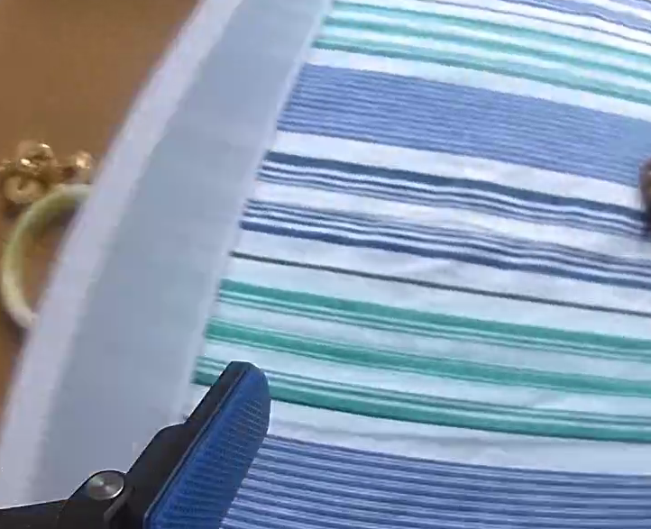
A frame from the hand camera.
Q1. Say the depth of the striped bedcover near <479, 305>. Use cm. Digits only.
A1. 23.6

Q2. Say the depth of the white box near <225, 124>. Use cm. Digits only.
A2. 22.1

Q3. Say the depth of the spot at pixel <554, 323>. Use cm. Digits only.
A3. 22.9

